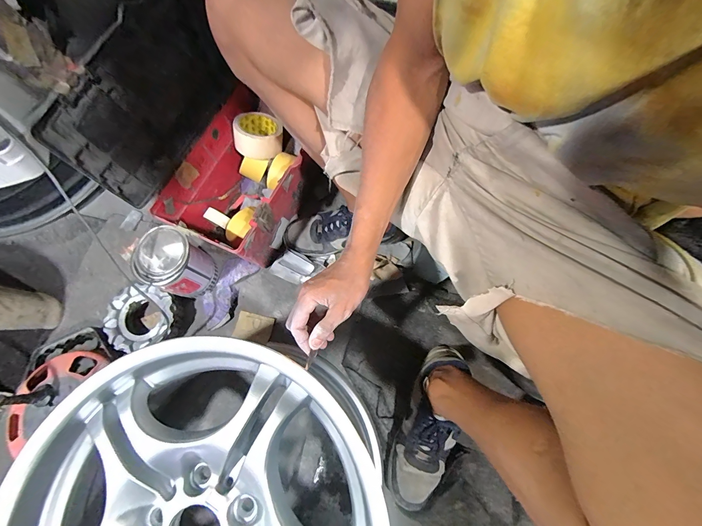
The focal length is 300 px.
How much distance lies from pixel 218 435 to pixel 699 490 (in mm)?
420

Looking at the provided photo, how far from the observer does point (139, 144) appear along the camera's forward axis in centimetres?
51.8

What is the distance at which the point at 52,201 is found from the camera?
0.685 meters

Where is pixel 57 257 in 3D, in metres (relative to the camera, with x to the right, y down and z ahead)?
(-0.651, -0.013, 0.676)

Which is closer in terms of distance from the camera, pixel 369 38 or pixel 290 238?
pixel 369 38

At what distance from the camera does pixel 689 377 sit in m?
0.200

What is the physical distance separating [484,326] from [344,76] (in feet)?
1.192

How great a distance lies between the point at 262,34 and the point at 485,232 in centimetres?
34.2

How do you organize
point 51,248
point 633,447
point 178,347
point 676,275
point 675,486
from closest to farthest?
1. point 675,486
2. point 633,447
3. point 676,275
4. point 178,347
5. point 51,248

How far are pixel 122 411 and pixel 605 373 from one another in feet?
1.778

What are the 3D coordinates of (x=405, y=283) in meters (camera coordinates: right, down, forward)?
(0.113, 0.044, 0.634)

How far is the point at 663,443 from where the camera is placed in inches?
7.16

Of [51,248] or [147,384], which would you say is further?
[51,248]

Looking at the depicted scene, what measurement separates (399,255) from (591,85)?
50.5cm

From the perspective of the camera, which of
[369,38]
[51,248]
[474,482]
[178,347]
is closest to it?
[369,38]

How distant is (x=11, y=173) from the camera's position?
1.283 ft

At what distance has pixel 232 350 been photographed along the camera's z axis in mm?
409

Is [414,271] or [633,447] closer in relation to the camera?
[633,447]

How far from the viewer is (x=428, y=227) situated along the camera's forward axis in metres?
0.392

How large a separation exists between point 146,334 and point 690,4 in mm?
756

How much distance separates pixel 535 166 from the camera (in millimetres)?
280

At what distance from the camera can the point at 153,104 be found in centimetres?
50.8

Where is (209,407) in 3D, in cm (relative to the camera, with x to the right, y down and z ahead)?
(-27.4, 28.1, 59.1)
